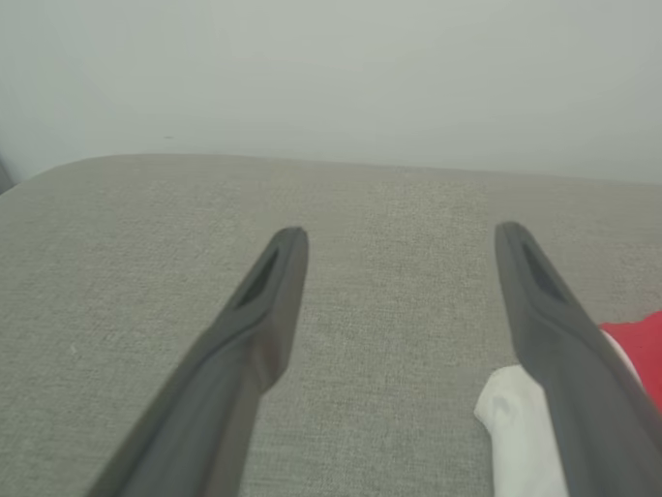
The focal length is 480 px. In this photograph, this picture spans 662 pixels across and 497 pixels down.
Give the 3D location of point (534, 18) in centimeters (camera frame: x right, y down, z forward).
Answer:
(23.1, -26.5, 49.2)

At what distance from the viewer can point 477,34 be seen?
0.52 m

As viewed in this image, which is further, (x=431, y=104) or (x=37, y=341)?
(x=431, y=104)

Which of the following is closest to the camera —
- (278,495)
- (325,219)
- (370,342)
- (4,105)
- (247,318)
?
(247,318)

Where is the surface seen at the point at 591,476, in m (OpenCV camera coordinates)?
(0.033, 0.030, 0.058)

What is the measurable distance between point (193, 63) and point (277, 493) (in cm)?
55.6

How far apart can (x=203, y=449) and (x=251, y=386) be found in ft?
0.04

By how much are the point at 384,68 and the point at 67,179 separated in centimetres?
35.5

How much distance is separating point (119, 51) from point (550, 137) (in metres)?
0.57

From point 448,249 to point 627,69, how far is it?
387 millimetres

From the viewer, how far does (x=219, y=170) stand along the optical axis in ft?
1.52

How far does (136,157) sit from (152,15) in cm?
20.7

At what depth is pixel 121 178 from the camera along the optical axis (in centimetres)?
46.2

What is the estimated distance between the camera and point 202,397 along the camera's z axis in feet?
0.23

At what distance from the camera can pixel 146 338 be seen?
28.6cm

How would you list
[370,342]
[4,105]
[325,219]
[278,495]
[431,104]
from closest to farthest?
[278,495], [370,342], [325,219], [431,104], [4,105]

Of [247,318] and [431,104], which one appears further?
[431,104]

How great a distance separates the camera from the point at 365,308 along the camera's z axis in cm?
28.6

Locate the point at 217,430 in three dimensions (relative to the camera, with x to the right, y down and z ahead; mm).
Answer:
(-15, 24, 69)

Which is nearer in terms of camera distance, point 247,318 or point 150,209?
point 247,318

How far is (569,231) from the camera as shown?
337mm

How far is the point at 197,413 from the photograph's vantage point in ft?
0.23

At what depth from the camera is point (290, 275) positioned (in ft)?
0.30
